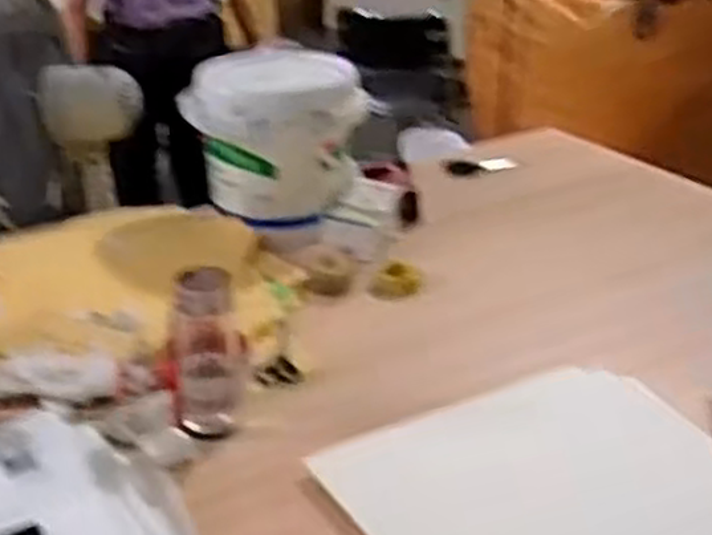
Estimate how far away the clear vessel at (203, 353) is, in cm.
108.0
